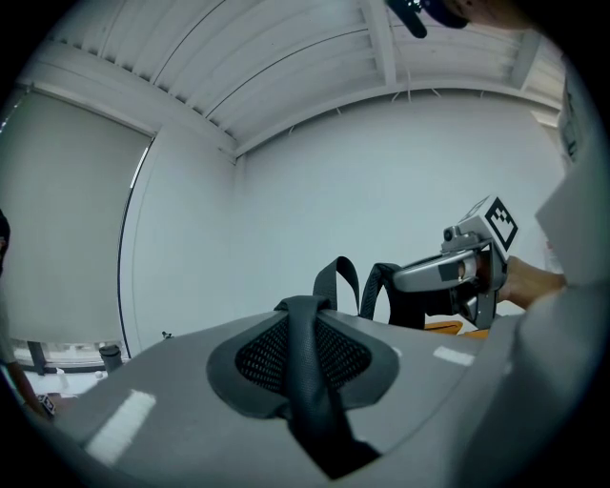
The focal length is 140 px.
**Question:** distance camera the point at (x=367, y=174)
I need it in m. Leave out the unit.
**Answer:** 1.11

**Question:** How far does the point at (x=214, y=177) lie from the point of view of this shot in m? Leave out the unit.
**Answer:** 1.51

**Question:** Depth of the point at (x=269, y=136) from the viewer in m? Leave out the unit.
**Answer:** 1.53

